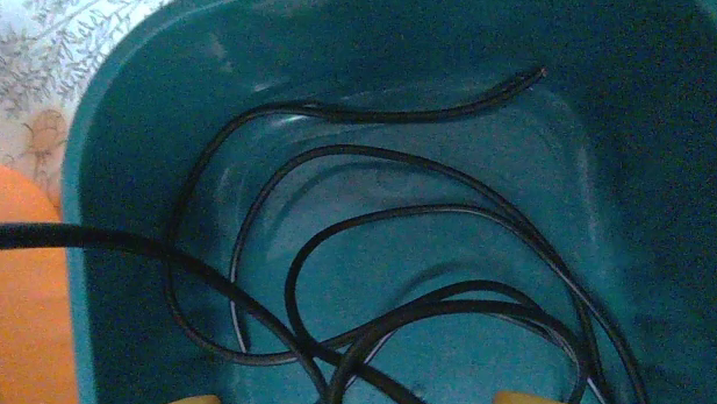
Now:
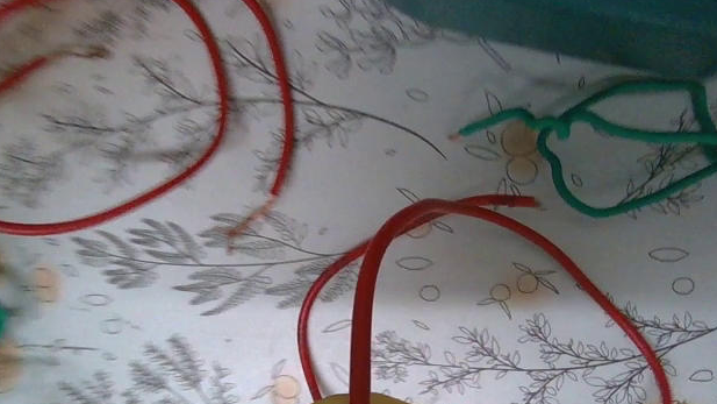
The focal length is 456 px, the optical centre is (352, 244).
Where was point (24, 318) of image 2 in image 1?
out of view
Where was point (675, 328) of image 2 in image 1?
out of view
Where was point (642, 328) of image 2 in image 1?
out of view
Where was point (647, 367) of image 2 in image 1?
out of view
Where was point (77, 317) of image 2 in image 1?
out of view
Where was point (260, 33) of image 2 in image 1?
out of view
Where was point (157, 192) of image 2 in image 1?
out of view
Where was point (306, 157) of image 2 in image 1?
out of view
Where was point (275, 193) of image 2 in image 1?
out of view
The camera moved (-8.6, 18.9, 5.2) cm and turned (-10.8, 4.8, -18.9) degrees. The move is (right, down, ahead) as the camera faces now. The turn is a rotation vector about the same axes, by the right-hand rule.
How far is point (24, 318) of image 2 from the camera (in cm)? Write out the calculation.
Same point in image 1: out of view, so can't triangulate
Depth by eye: about 17.1 cm
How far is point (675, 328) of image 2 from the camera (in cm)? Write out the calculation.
Same point in image 1: out of view, so can't triangulate
Depth by eye: about 14.3 cm
